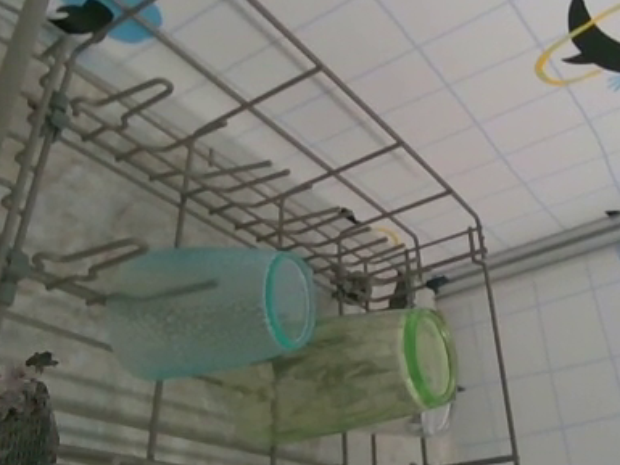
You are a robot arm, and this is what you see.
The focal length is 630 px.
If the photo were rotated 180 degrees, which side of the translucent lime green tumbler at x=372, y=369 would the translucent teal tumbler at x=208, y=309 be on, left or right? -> right
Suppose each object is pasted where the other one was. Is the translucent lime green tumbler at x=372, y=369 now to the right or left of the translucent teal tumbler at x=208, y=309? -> left
